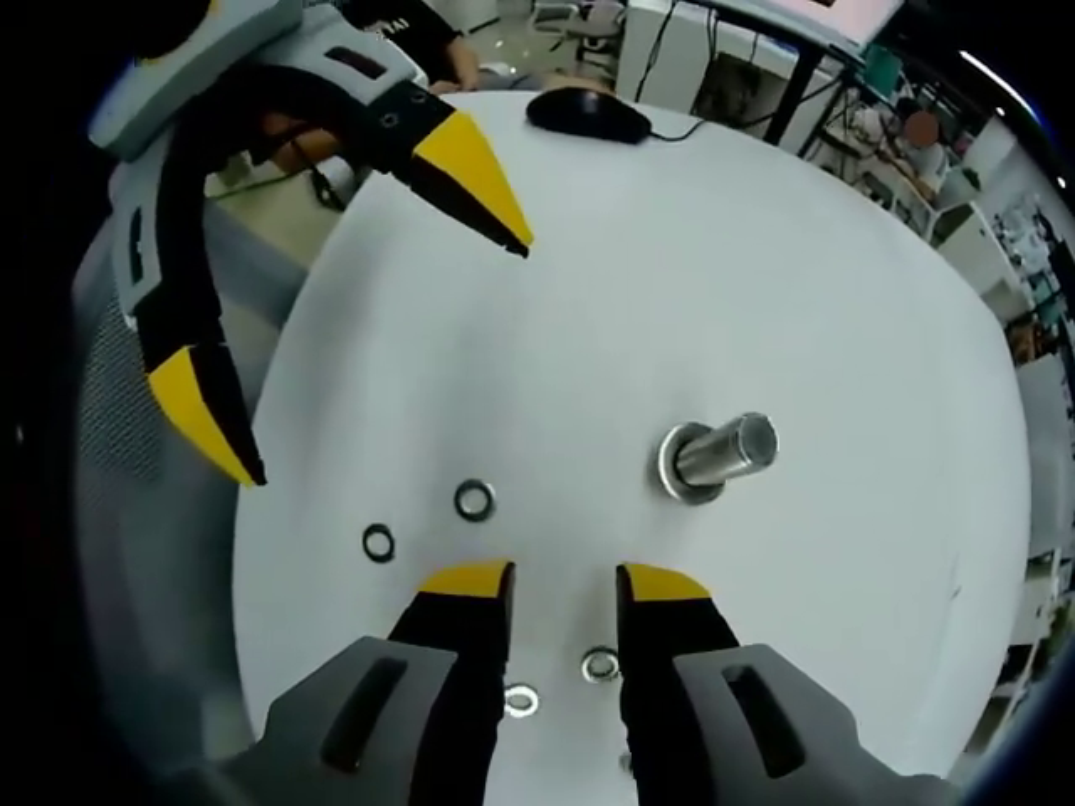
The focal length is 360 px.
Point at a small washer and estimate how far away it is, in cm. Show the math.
Position in the image: (476, 499)
Edge pixels: (474, 479), (474, 521)
Apparent size = 521 - 479 = 42 px
Physical size: about 1.9 cm
Distance from the camera = focal length * physical size / apparent size = 360 * 1.9 / 42 = 16.3 cm
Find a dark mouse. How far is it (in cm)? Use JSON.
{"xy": [573, 109], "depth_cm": 22.1}
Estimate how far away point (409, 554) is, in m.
0.14
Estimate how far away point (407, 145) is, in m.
0.07
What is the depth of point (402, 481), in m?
0.15
